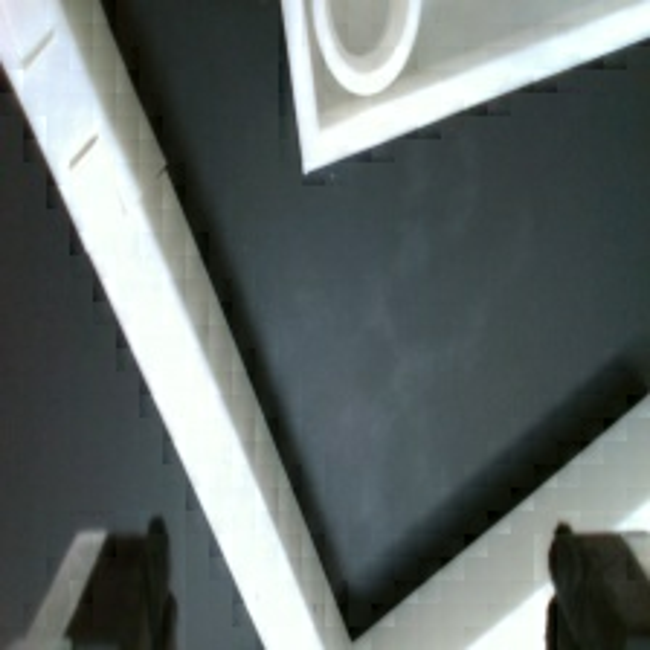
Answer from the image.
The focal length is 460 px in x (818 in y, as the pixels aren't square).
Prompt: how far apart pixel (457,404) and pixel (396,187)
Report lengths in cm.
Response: 6.1

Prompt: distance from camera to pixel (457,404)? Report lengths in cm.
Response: 19.9

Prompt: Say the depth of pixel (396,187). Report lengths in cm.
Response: 17.7

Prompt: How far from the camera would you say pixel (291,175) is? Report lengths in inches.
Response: 6.9

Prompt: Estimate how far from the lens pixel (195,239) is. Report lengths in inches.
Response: 7.0

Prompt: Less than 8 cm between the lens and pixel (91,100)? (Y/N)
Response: N.

